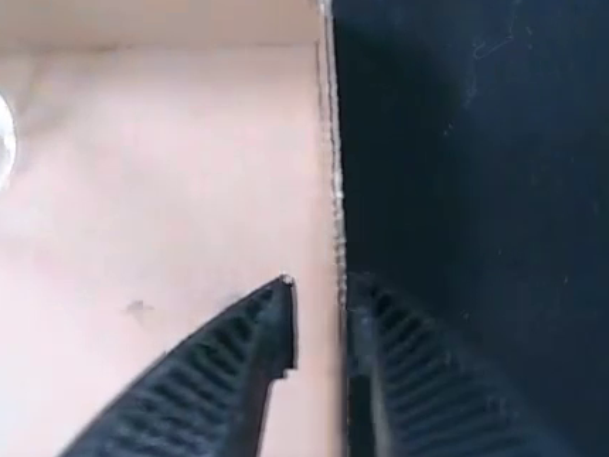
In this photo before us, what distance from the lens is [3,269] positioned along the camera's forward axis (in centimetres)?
18.1

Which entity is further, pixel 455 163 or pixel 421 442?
pixel 455 163

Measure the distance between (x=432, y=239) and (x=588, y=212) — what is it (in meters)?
0.043

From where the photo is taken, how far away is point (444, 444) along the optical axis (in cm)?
9.1

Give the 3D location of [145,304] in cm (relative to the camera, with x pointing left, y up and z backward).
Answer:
(4.3, -2.0, -17.6)

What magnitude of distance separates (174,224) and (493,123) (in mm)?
93

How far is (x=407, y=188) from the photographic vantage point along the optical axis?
0.178 m

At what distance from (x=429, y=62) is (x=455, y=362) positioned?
0.326ft

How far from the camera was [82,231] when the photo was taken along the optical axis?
180mm

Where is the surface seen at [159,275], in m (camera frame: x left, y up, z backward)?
(0.039, -0.013, -0.176)

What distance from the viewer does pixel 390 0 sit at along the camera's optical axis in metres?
0.180

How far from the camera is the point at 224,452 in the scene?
0.091 metres

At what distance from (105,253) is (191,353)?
79 mm

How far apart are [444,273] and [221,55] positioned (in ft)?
0.285

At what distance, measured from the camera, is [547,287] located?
17.1 centimetres

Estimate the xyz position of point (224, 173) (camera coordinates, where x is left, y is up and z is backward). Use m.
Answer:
(0.023, 0.016, -0.182)

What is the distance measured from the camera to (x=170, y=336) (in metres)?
0.173

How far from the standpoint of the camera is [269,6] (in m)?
0.161

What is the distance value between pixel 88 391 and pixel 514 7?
0.157 meters

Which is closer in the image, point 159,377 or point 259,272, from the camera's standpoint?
point 159,377
